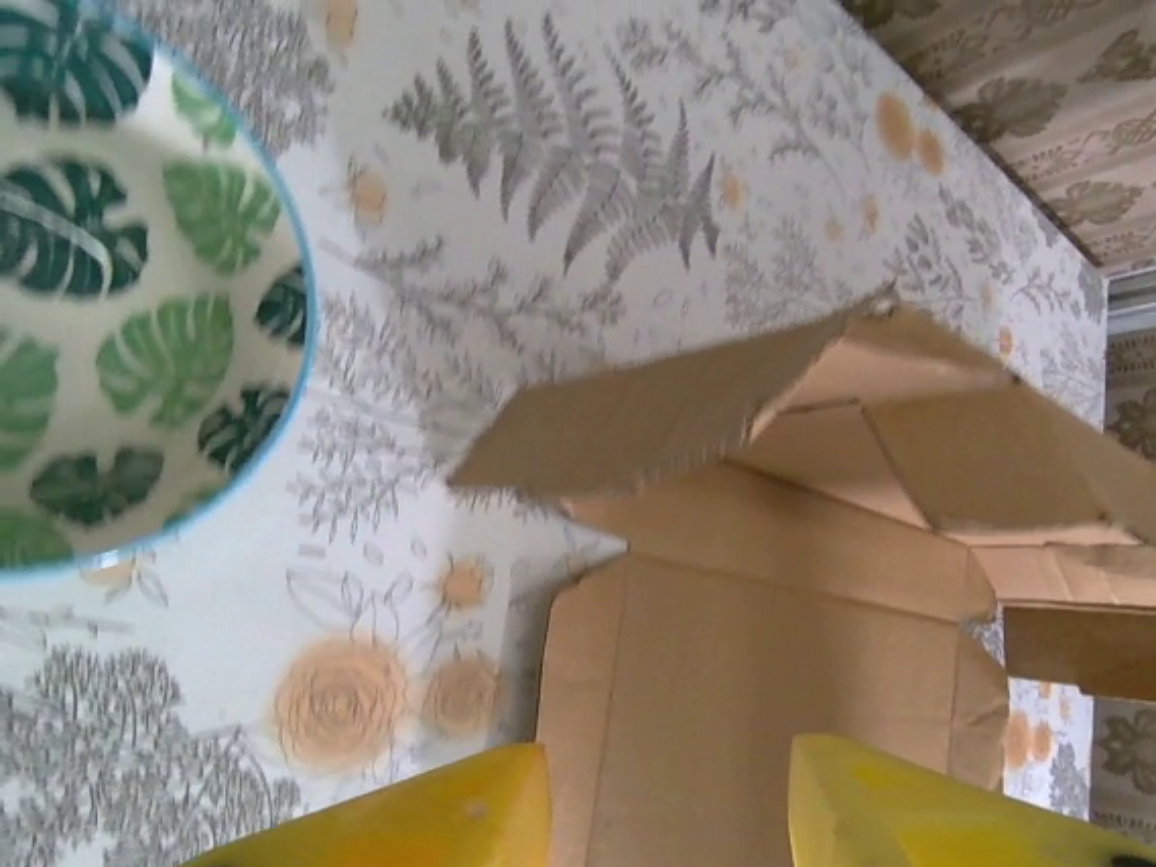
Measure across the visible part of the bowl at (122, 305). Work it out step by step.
True size ≈ 10.6 cm
Edges: (158, 51), (158, 535)
Apparent size = 535 - 51 = 484 px
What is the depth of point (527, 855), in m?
0.078
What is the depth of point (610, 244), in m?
0.324
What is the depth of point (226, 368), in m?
0.197
